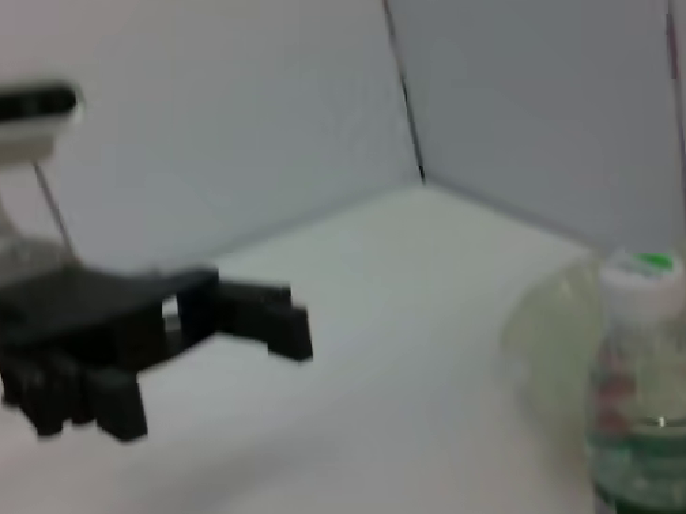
Q1. Which one is deeper in the image, point (670, 390) or point (347, 377)?
A1. Point (347, 377)

